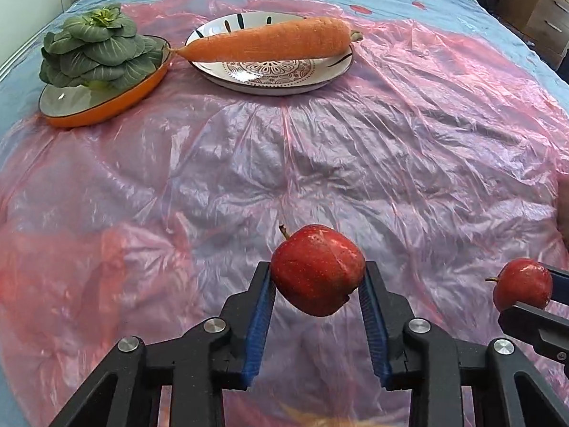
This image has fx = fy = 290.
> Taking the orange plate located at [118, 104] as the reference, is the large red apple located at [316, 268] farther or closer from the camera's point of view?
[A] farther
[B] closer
[B] closer
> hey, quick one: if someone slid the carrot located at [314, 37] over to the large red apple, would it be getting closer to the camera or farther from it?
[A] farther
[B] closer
[B] closer
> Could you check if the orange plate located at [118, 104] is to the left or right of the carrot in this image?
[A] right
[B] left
[B] left
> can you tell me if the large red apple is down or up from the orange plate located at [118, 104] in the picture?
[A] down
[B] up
[A] down
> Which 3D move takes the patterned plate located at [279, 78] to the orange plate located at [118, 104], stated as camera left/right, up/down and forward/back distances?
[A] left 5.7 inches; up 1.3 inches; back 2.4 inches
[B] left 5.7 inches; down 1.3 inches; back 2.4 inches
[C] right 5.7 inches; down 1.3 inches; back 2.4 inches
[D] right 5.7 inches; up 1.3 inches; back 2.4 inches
[B] left 5.7 inches; down 1.3 inches; back 2.4 inches
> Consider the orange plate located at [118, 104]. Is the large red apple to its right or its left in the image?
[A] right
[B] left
[A] right
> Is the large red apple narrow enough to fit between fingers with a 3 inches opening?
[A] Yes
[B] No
[A] Yes
